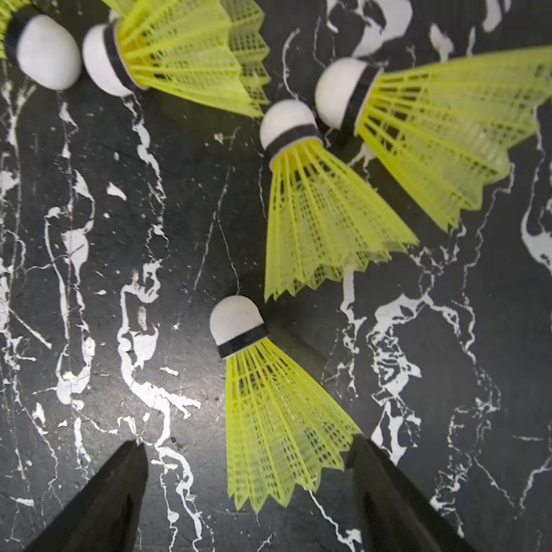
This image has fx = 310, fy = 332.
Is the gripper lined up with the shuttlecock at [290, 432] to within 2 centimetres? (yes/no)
no
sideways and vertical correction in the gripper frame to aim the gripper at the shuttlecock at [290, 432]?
right 1.7 centimetres / down 2.5 centimetres
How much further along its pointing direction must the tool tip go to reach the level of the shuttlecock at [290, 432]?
about 2.8 centimetres
